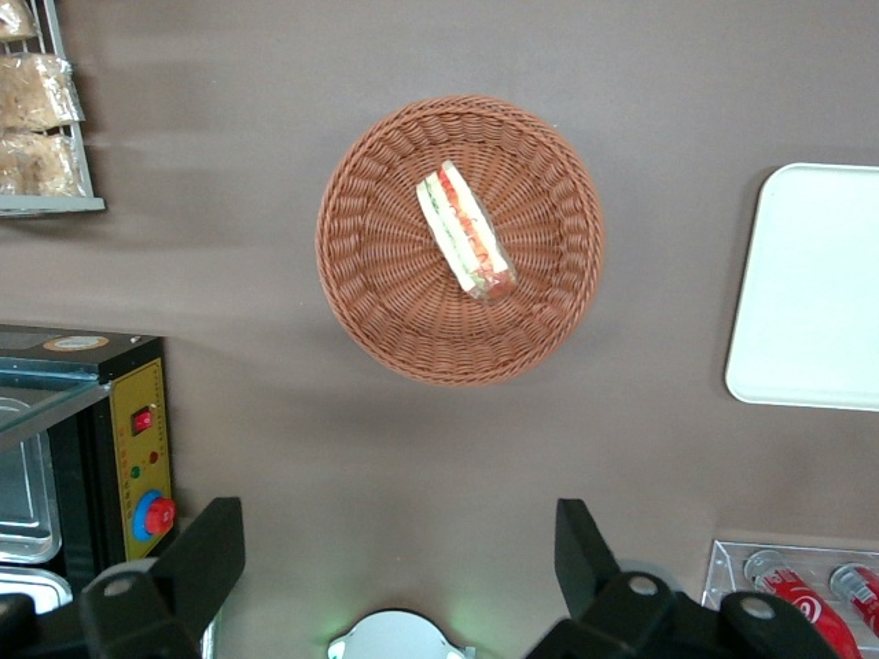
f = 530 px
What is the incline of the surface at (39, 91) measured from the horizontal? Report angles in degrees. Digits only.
12
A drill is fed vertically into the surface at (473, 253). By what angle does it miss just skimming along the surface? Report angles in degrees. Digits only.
55
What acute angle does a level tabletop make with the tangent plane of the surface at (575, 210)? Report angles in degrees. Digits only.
64
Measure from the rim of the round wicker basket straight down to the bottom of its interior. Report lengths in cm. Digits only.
4.8
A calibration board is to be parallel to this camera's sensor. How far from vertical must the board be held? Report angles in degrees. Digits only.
76
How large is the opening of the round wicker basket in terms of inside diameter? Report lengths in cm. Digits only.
27.5
